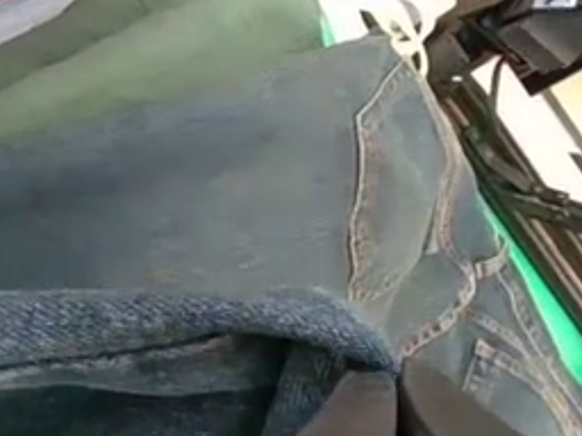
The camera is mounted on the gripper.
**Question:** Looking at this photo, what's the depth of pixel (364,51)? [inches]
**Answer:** approx. 16.5 in

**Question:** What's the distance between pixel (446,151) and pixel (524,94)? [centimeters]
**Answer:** approx. 30.1 cm

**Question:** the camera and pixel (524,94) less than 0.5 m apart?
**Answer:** no

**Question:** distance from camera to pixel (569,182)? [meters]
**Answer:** approx. 0.787 m

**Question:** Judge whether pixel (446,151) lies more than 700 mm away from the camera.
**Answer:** no

